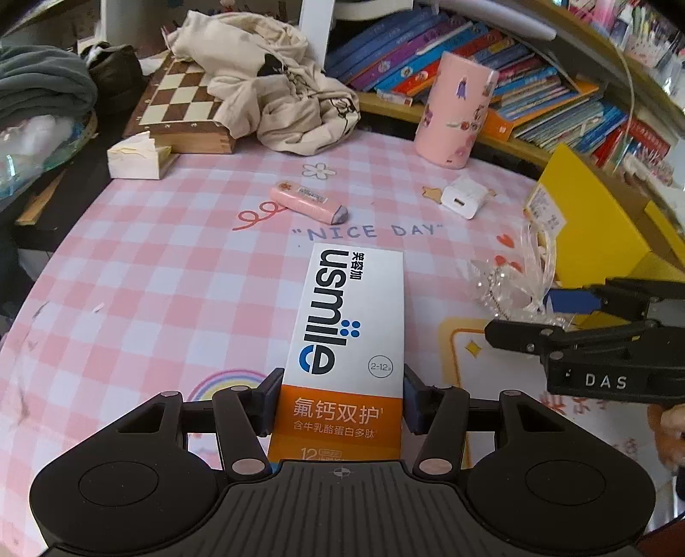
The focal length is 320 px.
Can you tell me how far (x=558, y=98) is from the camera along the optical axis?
0.42 metres

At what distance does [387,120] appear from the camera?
0.48m

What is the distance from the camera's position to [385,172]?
0.37m

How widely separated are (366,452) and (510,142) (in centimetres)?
57.9

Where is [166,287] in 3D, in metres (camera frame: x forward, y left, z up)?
(0.219, 0.136, 0.007)

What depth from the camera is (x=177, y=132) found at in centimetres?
30.1

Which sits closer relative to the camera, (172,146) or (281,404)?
(281,404)

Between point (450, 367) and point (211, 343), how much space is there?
16.8 cm

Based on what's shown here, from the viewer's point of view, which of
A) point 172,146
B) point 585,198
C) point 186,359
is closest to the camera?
point 186,359

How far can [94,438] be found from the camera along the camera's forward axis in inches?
2.24

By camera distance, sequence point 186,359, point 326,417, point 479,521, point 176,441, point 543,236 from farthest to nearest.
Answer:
point 543,236, point 186,359, point 326,417, point 176,441, point 479,521

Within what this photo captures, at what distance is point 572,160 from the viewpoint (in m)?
0.29

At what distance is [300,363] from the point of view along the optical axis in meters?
0.13

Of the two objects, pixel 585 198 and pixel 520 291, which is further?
pixel 585 198

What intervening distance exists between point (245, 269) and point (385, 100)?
398 millimetres

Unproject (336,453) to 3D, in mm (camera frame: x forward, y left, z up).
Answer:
(110, 3, -59)

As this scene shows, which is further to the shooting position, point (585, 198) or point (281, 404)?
point (585, 198)

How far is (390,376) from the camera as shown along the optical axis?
129mm

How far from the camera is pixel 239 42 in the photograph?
26.8 cm

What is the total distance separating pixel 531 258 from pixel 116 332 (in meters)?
0.41

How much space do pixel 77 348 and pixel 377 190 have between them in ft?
1.08

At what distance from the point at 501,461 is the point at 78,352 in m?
0.25

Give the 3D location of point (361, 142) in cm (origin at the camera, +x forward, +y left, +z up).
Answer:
(41.8, -2.5, 21.8)
